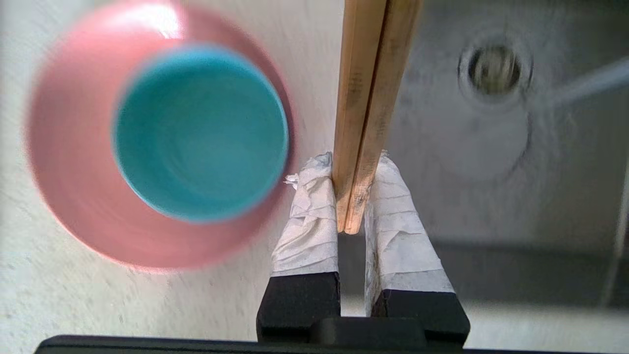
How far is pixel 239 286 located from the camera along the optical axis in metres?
0.292

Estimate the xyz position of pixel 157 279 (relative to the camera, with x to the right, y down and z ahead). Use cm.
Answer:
(-14.3, 8.9, 28.5)

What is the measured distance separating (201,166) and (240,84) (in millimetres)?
72

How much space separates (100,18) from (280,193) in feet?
0.635

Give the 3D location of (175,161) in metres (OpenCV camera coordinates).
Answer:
(-0.110, -0.015, 0.251)

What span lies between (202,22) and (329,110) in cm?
12.3

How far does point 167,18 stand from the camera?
9.71 inches

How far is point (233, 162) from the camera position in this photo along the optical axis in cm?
25.8

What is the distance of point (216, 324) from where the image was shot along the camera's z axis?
291 mm

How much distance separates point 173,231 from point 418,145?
0.380 metres

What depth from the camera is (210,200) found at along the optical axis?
248 mm

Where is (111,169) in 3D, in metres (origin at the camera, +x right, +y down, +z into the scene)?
(-0.171, -0.010, 0.266)

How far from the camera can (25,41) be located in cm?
26.4

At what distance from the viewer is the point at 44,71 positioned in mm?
241

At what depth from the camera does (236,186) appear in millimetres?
255

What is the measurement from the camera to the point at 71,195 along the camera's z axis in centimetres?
25.3

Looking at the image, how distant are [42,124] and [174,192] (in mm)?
118

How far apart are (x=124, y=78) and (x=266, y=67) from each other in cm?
11.7
